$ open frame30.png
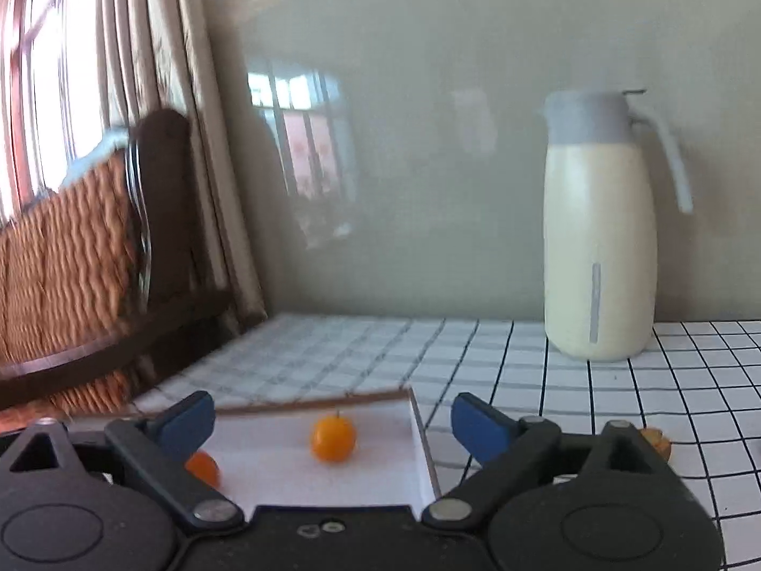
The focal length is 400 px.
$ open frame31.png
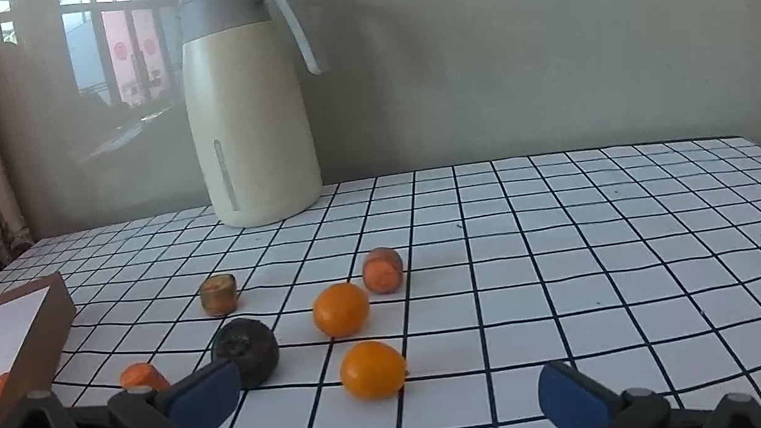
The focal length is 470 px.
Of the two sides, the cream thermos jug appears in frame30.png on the right.
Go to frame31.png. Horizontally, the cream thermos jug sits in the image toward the left.
